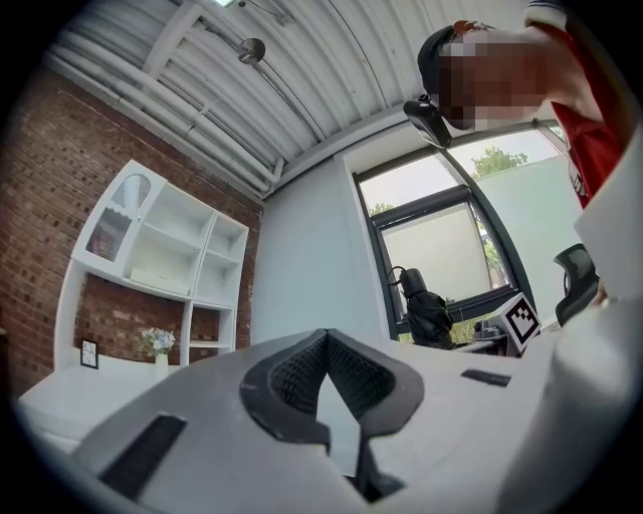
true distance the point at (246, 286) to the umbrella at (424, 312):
153 centimetres
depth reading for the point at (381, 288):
102 centimetres
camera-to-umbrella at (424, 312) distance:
21 centimetres
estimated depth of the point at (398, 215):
119 centimetres
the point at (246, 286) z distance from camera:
141 centimetres
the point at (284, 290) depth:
121 centimetres
